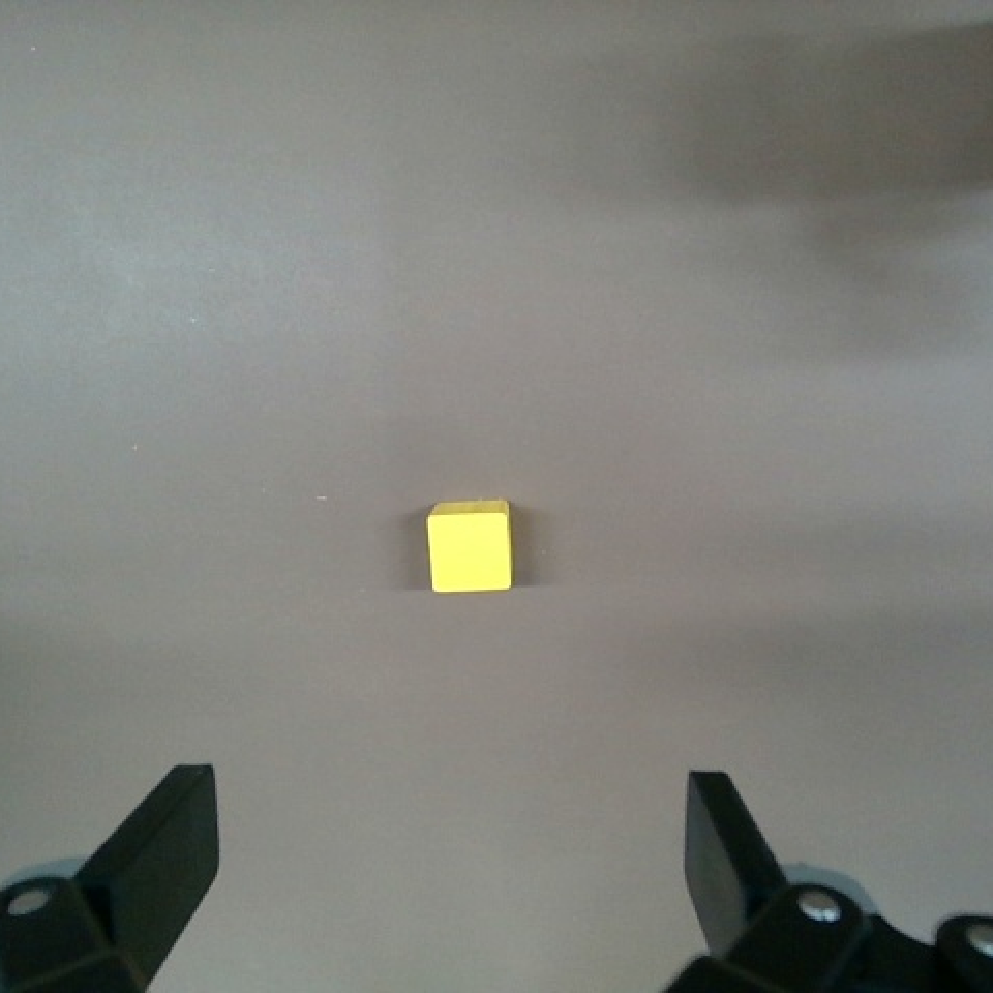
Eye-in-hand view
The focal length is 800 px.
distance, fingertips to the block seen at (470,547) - 33 centimetres.
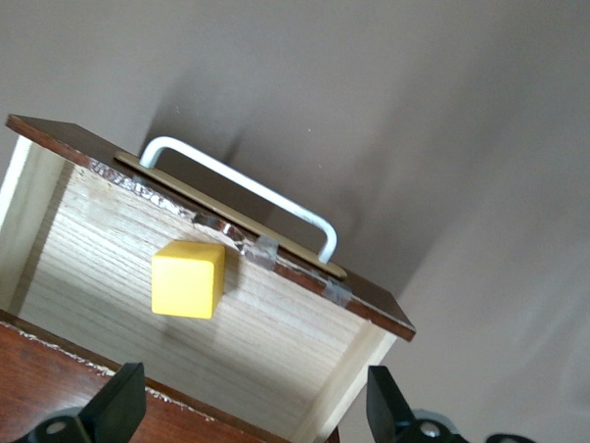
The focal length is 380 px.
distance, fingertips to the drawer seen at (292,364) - 22 centimetres.
